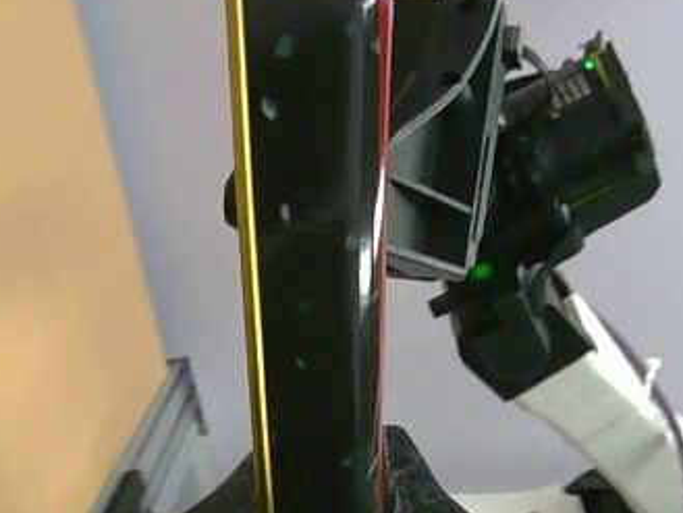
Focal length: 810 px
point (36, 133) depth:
57.8 cm.
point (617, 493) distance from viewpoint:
53.0 cm.
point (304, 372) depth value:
8.4 cm.
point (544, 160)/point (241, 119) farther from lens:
Point (544, 160).
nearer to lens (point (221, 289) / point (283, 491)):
Point (283, 491).
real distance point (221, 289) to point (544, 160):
51.2 cm.
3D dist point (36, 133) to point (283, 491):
54.3 cm.
